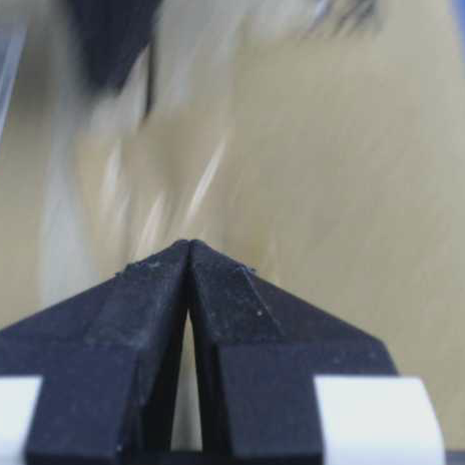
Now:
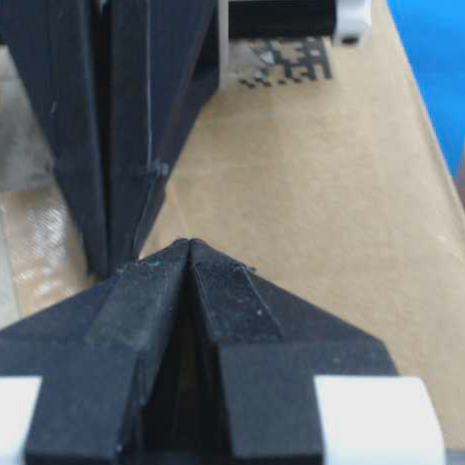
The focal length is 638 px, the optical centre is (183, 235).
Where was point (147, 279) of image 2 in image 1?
on the gripper
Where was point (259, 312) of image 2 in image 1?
on the gripper
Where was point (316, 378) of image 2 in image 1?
on the gripper
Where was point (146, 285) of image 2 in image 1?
on the gripper
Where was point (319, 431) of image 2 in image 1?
on the gripper
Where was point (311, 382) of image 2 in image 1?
on the gripper
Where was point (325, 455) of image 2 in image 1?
on the gripper
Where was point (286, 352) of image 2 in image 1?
on the gripper
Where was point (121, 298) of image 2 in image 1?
on the gripper
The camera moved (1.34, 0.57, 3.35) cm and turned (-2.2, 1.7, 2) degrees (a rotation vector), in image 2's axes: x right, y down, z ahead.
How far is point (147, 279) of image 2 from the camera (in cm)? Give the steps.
Same point in image 1: it moves with the camera, so can't triangulate
Depth by eye: about 10.3 cm
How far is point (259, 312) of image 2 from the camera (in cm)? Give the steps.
Same point in image 1: it moves with the camera, so can't triangulate
Depth by eye: about 8.7 cm
